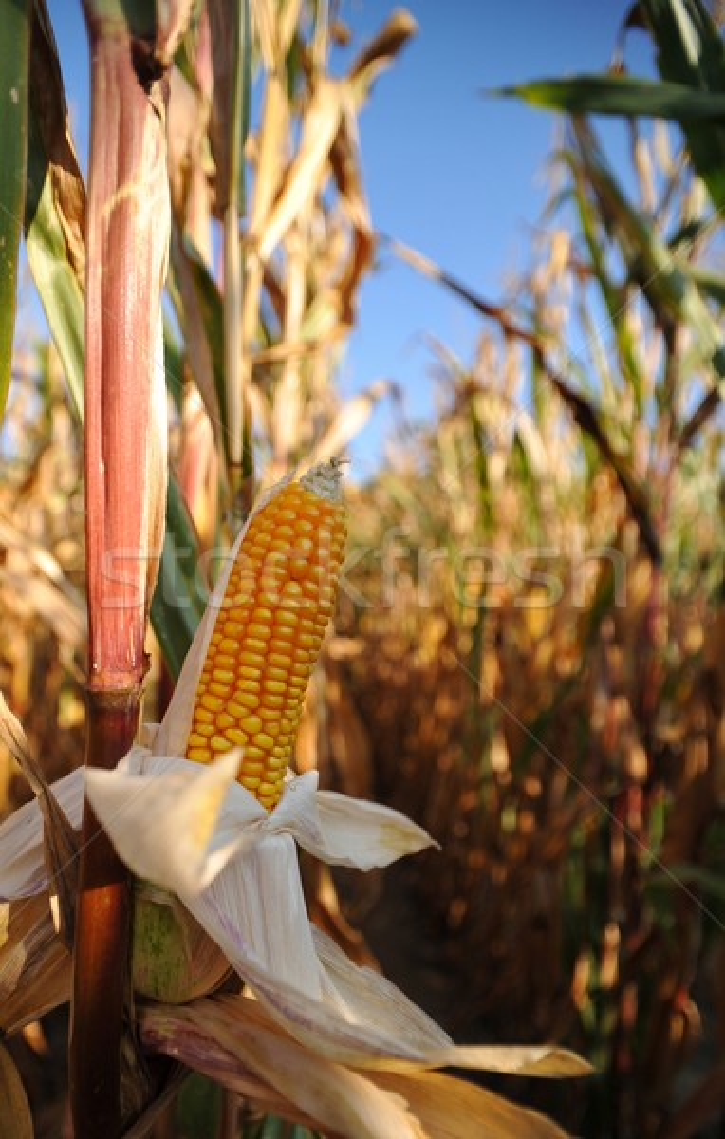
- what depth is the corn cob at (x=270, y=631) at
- 16.0 in
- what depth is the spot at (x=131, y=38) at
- 14.4 in
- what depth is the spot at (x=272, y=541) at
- 16.4 in
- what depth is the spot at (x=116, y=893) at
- 14.6 in
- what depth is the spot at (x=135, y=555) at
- 14.7 in
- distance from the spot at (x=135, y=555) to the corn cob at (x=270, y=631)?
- 2.5 in
